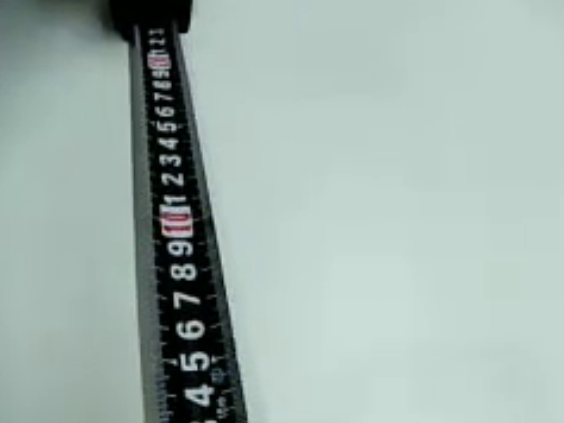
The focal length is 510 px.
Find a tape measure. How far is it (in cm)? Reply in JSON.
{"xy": [193, 383], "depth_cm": 13.8}
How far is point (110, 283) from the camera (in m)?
0.164
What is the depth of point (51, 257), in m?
0.170
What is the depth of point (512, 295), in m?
0.153
